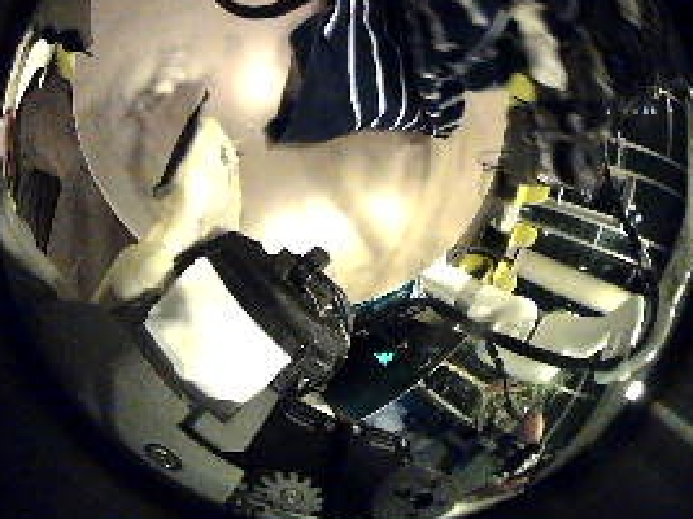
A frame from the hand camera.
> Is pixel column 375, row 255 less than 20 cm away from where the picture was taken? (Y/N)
N
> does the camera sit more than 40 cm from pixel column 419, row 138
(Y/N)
N
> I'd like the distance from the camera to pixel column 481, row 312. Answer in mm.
423 mm
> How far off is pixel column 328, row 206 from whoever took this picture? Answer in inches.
8.5 in
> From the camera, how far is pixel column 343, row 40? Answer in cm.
9.8 cm
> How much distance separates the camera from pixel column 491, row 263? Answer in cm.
241.0 cm
